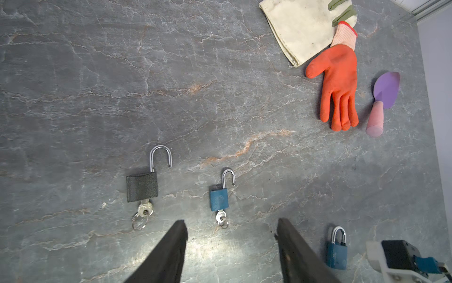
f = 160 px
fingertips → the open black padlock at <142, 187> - 5 in
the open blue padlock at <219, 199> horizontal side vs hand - left
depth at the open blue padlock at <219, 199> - 8 in
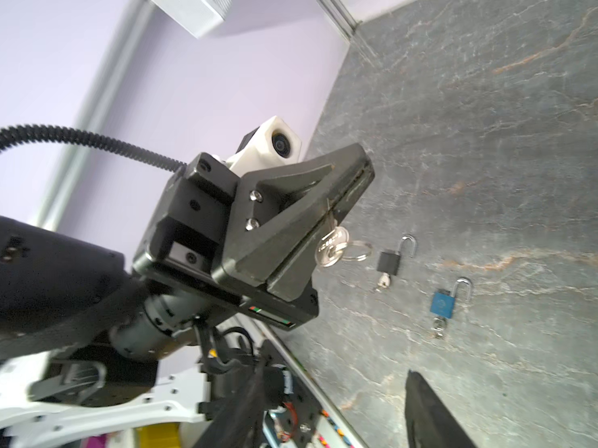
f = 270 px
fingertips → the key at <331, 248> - 2 in
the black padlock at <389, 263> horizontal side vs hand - right
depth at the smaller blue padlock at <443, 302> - 13 in
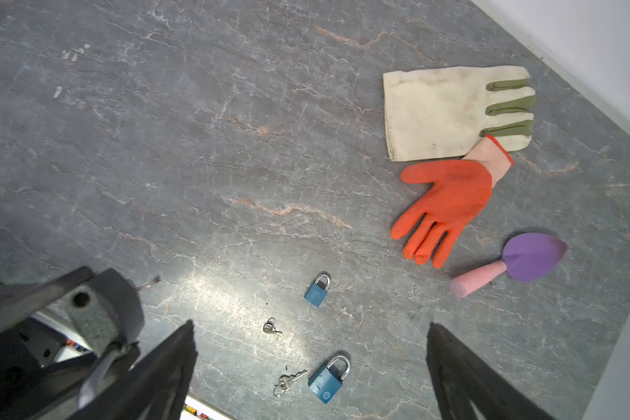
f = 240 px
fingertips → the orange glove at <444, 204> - 13 in
